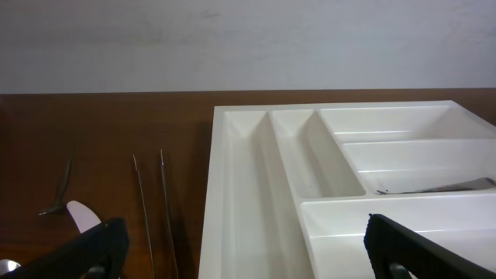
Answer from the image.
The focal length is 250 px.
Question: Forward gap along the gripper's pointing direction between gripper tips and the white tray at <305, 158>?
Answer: 10.4 in

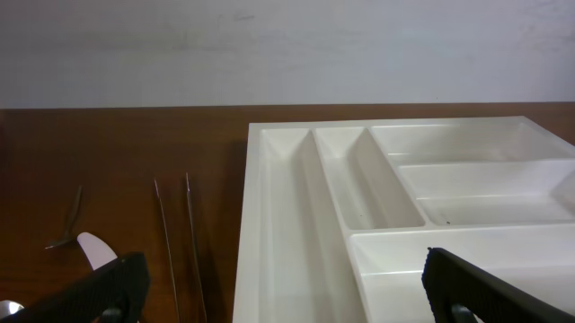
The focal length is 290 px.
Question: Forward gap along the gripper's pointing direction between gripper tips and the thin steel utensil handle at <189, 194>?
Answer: 9.7 in

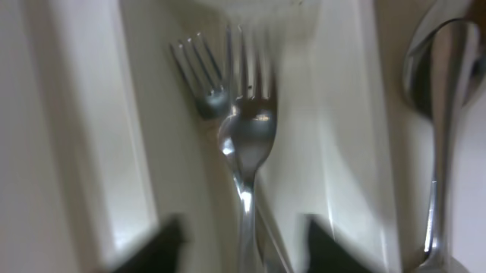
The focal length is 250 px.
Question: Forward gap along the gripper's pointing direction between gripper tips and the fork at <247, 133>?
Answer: 2.6 in

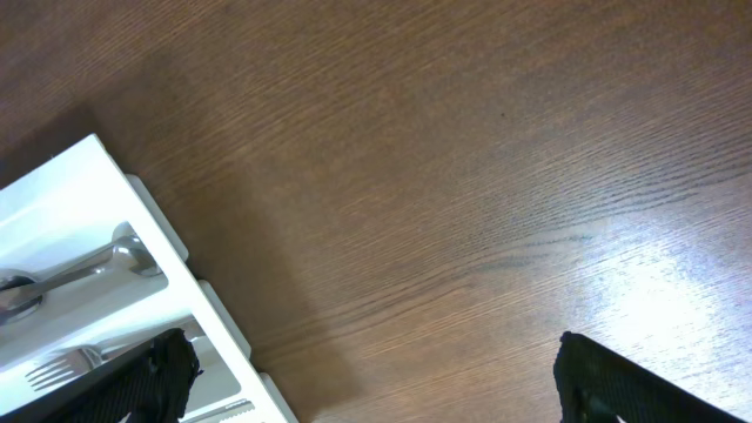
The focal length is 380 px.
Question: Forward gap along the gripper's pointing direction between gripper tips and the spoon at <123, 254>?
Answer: 8.7 in

